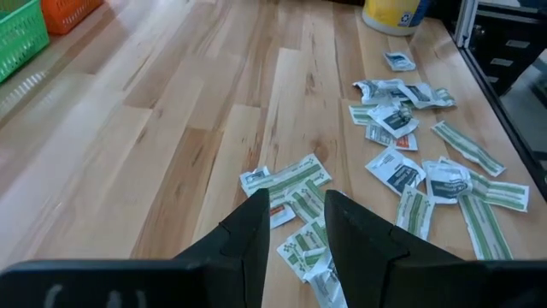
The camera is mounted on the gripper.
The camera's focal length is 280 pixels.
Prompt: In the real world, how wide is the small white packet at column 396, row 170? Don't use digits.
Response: forty-nine millimetres

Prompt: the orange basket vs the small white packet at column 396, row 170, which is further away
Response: the orange basket

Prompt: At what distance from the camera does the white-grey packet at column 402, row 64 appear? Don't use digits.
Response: four hundred thirty millimetres

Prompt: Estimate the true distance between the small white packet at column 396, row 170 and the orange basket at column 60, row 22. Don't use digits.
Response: four hundred seventy-three millimetres

